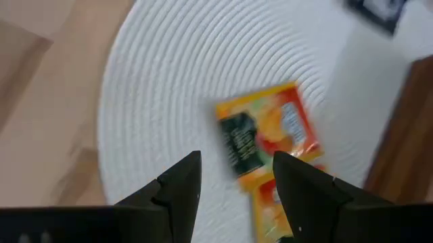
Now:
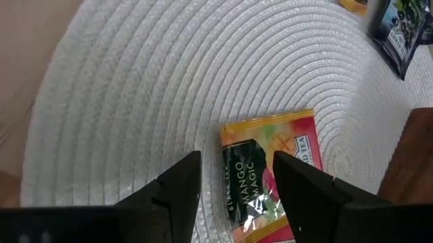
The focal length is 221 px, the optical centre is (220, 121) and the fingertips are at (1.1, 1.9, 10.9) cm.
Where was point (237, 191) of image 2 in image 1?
[235, 151]
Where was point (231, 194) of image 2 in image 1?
[231, 153]
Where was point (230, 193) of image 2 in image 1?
[230, 153]
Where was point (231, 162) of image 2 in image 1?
[227, 130]
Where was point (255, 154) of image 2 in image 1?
[247, 122]
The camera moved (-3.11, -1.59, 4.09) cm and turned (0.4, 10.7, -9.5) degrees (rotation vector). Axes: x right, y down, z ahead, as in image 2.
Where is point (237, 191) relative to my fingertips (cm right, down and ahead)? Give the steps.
Same point in image 1: (235, 151)
Lens distortion: small
Corrected for the turn = (235, 151) rotated by (-0.4, -10.7, 9.5) degrees = (188, 151)
Disparity in x = 188 - 237 = -49 px
Pixels from centre = 188 - 220 = -32 px
Depth = (focal length * move right - pixels from centre * move ahead) / disparity = (221 * (-3.11) - (-32) * 4.09) / (-49) = (-687.31 - (-130.88)) / (-49) = -556.43 / (-49) = 11.4 cm
Right of the camera = (x - centre x) * depth / focal length = (237 - 220) * 11.4 / 221 = 0.9 cm
Down from the camera = (y - centre y) * depth / focal length = (191 - 121) * 11.4 / 221 = 3.6 cm
Offset = (right, down, depth) - fingertips = (0.9, 3.6, 11.4) - (1.1, 1.9, 10.9) = (-0.2, 1.7, 0.5) cm
Would closing now pinch that exact spot? maybe
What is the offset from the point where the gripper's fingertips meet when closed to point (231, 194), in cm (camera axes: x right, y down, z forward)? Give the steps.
Same point in image 1: (231, 153)
Lens distortion: small
Corrected for the turn = (231, 153) rotated by (-0.4, -10.7, 9.5) degrees = (184, 153)
Disparity in x = 184 - 231 = -47 px
Pixels from centre = 184 - 220 = -36 px
Depth = (focal length * move right - pixels from centre * move ahead) / disparity = (221 * (-3.11) - (-36) * 4.09) / (-47) = (-687.31 - (-147.24)) / (-47) = -540.07 / (-47) = 11.5 cm
Right of the camera = (x - centre x) * depth / focal length = (231 - 220) * 11.5 / 221 = 0.6 cm
Down from the camera = (y - centre y) * depth / focal length = (194 - 121) * 11.5 / 221 = 3.8 cm
Offset = (right, down, depth) - fingertips = (0.6, 3.8, 11.5) - (1.1, 1.9, 10.9) = (-0.5, 1.9, 0.6) cm
Would closing now pinch that exact spot? no
